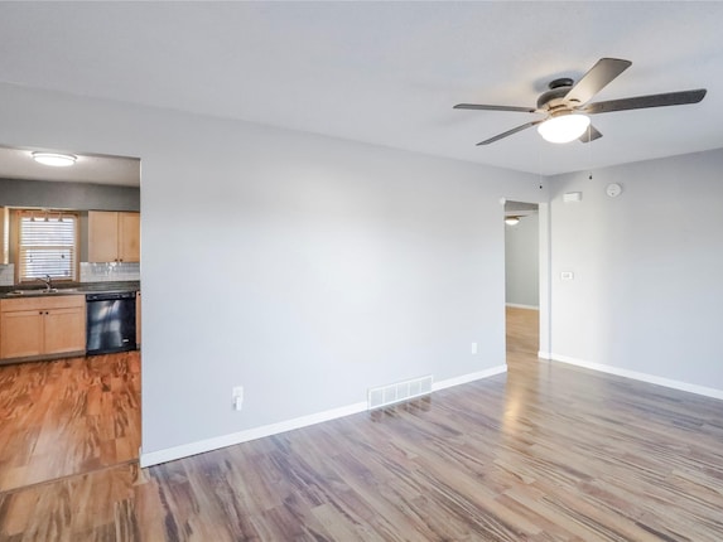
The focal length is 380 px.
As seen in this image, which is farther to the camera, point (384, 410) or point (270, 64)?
point (384, 410)

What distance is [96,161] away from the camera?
4288mm

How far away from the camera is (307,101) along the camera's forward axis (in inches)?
102

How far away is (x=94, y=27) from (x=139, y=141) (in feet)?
3.06

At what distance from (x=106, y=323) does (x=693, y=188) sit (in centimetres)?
753

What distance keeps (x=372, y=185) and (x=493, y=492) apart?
2.61 meters

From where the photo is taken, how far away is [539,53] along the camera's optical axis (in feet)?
6.58

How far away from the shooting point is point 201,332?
2793 millimetres

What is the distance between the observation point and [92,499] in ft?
7.33

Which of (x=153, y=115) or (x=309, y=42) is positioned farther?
(x=153, y=115)

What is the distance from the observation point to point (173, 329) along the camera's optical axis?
2685 millimetres

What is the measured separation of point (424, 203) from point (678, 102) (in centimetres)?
226

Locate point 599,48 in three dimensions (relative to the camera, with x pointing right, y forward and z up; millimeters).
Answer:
(1198, 1956, 1122)

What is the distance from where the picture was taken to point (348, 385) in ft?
11.6

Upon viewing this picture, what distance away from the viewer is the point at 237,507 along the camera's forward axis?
2.20 metres

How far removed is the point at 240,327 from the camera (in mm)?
2950

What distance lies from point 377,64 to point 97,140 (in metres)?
1.86

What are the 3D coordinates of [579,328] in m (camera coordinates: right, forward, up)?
(2.84, 5.05, -0.75)

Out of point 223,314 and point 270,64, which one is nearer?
point 270,64

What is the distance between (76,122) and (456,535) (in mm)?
3298

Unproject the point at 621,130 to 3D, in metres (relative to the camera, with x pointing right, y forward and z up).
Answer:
(2.21, 3.31, 1.20)

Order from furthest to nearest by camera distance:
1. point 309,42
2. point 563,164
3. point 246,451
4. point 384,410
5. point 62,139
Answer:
point 563,164, point 384,410, point 246,451, point 62,139, point 309,42

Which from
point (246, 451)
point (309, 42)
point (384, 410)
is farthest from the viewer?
point (384, 410)
